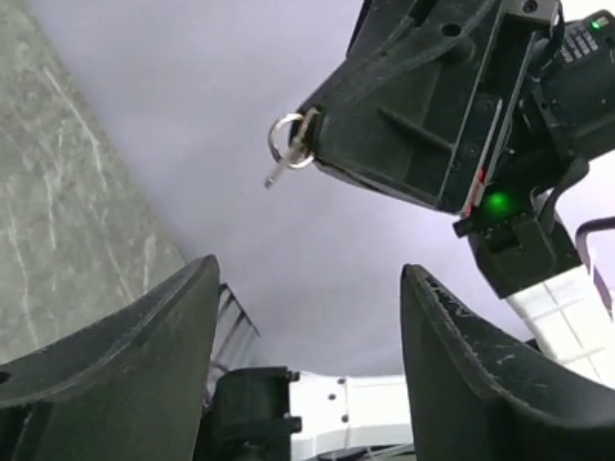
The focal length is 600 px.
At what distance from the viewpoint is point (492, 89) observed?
240 mm

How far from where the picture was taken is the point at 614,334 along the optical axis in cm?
42.2

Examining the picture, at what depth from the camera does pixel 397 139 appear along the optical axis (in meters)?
0.22

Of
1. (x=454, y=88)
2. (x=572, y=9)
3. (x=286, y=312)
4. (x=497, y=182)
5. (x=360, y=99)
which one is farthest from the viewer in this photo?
(x=286, y=312)

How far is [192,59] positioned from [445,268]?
414 millimetres

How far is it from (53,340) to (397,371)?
1.584 feet

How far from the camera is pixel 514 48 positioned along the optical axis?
0.785 ft

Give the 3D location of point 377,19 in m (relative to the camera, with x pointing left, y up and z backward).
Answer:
(-0.027, 0.080, -0.224)

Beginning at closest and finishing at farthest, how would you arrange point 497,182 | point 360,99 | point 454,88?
point 360,99, point 454,88, point 497,182

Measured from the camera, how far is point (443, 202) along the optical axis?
0.23 m

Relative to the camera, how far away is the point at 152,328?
0.10 m

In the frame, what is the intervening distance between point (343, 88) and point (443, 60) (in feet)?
0.20

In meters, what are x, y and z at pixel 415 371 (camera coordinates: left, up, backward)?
(-0.021, -0.027, -0.117)

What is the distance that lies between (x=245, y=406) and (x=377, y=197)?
340 mm

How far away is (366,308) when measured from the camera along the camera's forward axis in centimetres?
82.2

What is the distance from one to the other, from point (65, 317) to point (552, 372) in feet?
1.77

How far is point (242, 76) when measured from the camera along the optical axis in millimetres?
731

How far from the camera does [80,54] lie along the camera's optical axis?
751 millimetres

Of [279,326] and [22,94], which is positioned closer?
[22,94]

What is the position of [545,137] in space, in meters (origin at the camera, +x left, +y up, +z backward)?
(-0.127, 0.050, -0.314)

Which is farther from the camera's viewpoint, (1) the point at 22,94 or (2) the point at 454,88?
(1) the point at 22,94

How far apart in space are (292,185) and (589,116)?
507mm

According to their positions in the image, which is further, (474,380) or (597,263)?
(597,263)
